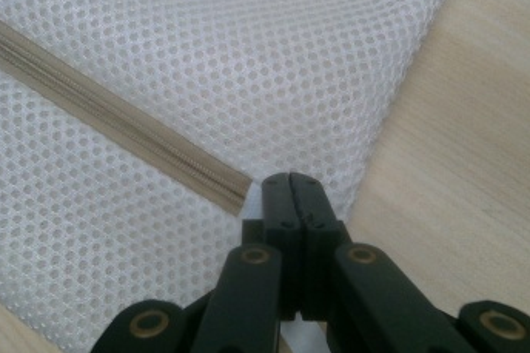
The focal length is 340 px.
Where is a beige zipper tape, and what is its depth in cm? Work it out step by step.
Pixel: (10, 51)
Opposite edges: (77, 118), (97, 85)
Apparent size = √((97 − 77)² + (118 − 85)²) = 39 px
Real size ≈ 1.2 cm
Depth = focal length × real size ÷ apparent size = 340 × 1.2 ÷ 39 = 10.5 cm
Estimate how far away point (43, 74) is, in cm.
10.8
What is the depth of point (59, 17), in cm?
11.2
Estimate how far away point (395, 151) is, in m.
0.12
